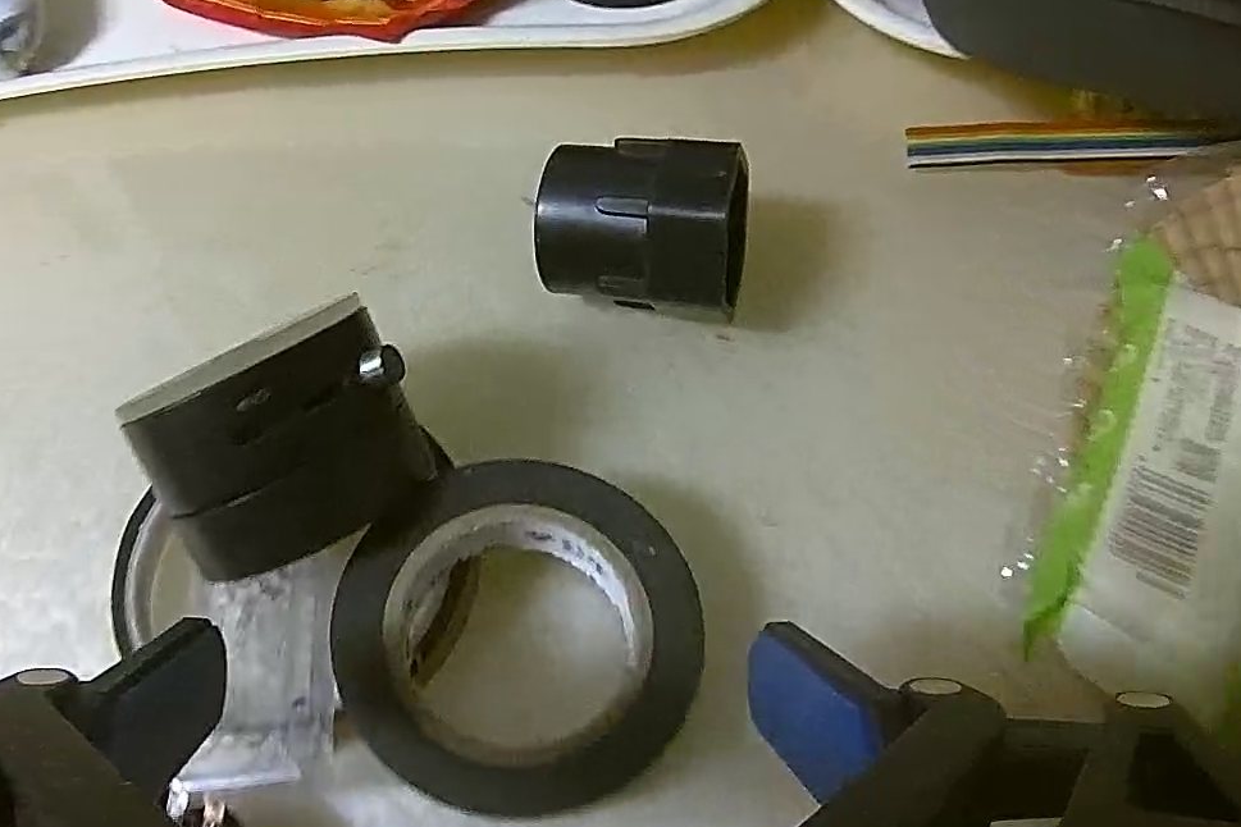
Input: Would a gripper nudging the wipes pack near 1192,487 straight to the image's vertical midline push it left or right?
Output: Left
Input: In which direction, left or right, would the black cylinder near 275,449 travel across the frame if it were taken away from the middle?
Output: Left
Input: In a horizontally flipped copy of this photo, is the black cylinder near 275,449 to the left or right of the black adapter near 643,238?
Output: Right
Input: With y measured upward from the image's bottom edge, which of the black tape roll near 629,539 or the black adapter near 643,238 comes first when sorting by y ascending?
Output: The black tape roll
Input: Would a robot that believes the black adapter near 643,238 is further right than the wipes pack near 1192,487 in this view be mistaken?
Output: Yes
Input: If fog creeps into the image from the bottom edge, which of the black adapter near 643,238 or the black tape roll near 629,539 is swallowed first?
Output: The black tape roll
